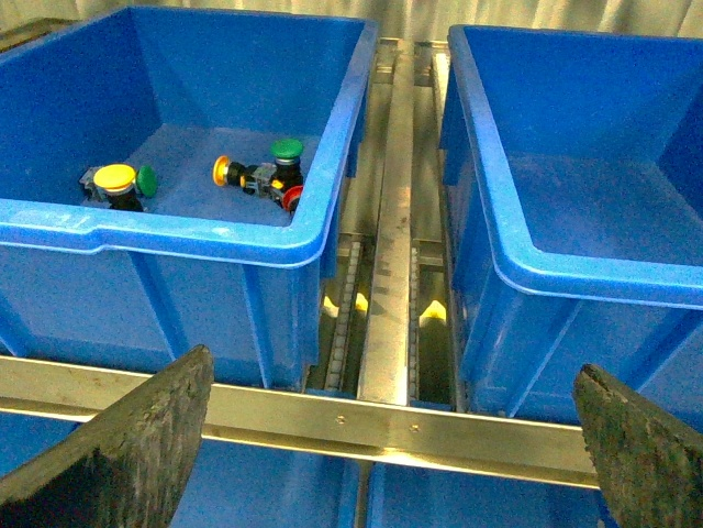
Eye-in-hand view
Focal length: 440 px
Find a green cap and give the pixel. (148, 182)
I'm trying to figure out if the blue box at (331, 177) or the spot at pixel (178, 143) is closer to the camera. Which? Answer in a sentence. The blue box at (331, 177) is closer to the camera.
